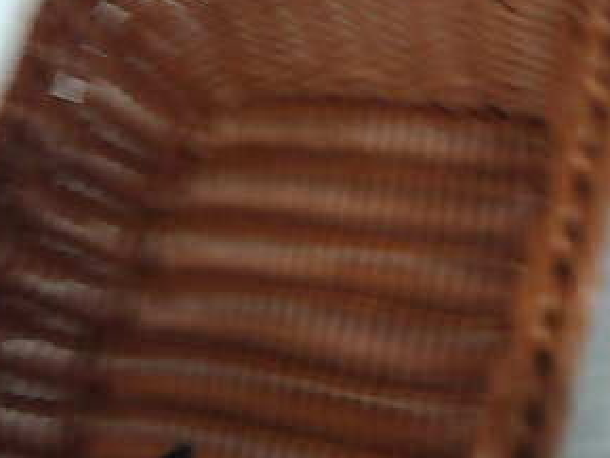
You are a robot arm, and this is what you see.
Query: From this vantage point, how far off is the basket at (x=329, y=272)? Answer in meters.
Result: Roughly 0.304 m from the viewpoint.
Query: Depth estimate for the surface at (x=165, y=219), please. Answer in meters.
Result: The depth is 0.334 m.
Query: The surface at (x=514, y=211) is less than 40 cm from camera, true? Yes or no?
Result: yes
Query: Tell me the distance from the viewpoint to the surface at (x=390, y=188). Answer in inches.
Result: Close to 12.0 in.
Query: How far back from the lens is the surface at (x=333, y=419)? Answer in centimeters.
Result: The camera is 28.5 cm from the surface at (x=333, y=419).
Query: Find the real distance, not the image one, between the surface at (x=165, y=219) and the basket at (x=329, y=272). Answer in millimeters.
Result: That's roughly 65 mm.
